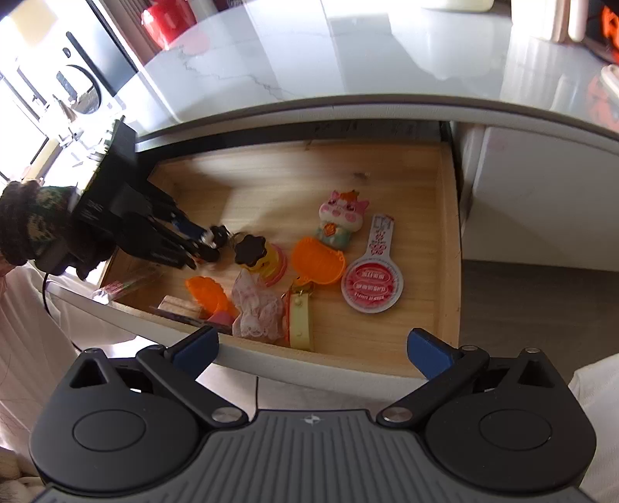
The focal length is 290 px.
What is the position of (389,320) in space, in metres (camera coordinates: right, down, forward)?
(0.077, 0.067, 0.271)

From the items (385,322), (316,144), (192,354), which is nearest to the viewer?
(192,354)

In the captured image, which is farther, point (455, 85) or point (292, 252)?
point (292, 252)

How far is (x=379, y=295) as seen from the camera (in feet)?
0.917

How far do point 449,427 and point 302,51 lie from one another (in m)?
0.322

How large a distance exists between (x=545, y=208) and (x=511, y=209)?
0.133 feet

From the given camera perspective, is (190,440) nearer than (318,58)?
Yes

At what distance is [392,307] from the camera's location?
0.276 metres

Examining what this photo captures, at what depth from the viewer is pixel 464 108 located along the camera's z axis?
164 mm

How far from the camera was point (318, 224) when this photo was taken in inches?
13.58

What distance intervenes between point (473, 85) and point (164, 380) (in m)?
0.245

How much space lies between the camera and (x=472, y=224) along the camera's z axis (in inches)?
11.32

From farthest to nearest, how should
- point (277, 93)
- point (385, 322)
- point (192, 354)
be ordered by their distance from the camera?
point (385, 322) → point (277, 93) → point (192, 354)

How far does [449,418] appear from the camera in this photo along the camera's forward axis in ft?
0.166

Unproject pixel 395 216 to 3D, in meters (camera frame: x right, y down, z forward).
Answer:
(0.098, -0.040, 0.323)

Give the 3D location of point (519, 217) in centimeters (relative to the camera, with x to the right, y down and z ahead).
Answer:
(22.3, -3.9, 25.1)

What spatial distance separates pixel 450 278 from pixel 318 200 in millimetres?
198

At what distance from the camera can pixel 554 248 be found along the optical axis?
272 millimetres

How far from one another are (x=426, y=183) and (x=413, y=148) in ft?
0.170

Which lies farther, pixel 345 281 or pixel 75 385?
pixel 345 281

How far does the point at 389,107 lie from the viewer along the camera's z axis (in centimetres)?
18.4

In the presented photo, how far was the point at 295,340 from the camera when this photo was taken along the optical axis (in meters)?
0.259

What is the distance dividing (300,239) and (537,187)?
26.5 centimetres
